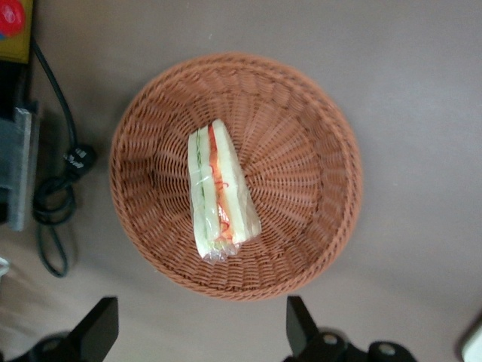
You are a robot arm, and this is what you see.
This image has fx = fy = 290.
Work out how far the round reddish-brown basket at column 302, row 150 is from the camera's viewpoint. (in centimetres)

35.5 cm

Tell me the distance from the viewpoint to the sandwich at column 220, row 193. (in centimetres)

29.4 cm

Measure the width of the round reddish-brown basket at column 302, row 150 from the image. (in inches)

11.4 in

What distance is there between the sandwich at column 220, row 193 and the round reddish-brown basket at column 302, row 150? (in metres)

0.124 m

